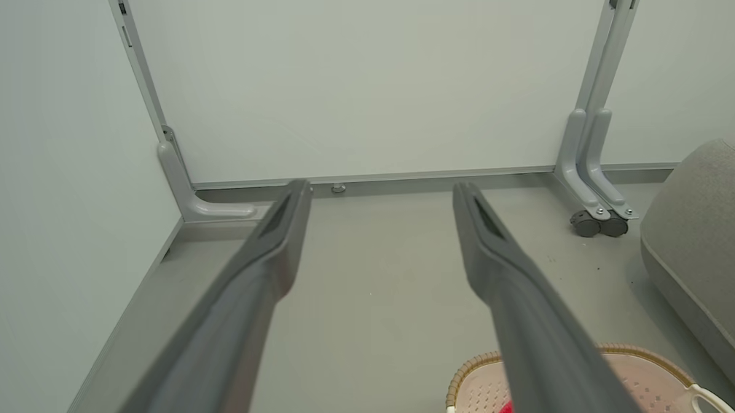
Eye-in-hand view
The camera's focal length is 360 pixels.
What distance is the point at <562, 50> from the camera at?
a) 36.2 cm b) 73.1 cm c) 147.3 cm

b)

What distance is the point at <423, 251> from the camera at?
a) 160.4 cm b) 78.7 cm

b)

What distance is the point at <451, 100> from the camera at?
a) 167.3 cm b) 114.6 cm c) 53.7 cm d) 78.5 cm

d)

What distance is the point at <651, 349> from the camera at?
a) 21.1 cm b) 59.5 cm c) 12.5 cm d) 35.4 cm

b)

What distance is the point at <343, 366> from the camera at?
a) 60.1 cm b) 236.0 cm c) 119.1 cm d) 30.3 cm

a)

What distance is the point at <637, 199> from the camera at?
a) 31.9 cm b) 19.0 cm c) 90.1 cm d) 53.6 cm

c)

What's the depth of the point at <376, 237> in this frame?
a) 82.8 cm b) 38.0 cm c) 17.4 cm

a)

